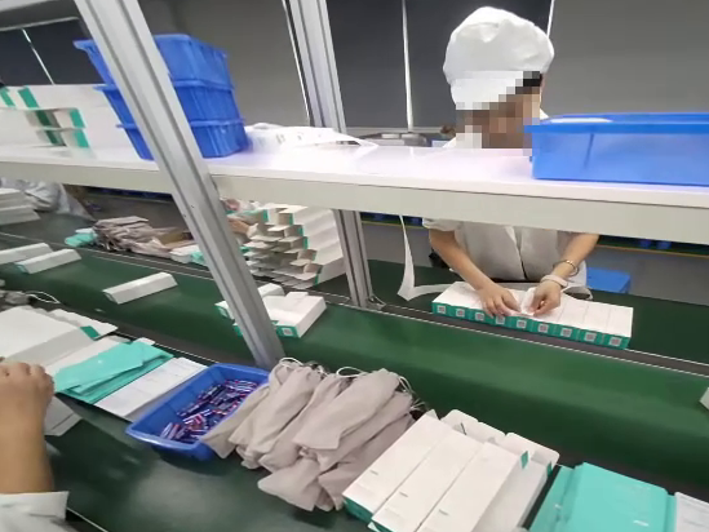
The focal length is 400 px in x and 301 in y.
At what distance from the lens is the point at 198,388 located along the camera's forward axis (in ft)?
2.516

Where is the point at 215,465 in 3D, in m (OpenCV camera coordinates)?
(-0.220, 0.424, 0.642)

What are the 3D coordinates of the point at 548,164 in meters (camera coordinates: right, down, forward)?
(0.185, -0.127, 0.377)

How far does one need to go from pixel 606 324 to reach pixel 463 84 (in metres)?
0.662

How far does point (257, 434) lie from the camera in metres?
0.549

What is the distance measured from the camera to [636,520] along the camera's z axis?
37.3 cm

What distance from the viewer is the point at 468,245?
1055 mm

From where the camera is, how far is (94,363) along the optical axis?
875 mm

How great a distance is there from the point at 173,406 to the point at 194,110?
60.6 centimetres

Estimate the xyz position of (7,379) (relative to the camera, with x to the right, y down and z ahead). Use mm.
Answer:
(-475, 217, 639)

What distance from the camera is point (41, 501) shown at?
50.2 cm

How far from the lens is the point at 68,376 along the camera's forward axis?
849 mm

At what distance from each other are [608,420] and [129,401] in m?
0.824

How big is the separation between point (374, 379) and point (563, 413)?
12.82 inches

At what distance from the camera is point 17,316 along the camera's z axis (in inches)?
42.06

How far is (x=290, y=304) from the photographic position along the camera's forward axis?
1029 mm
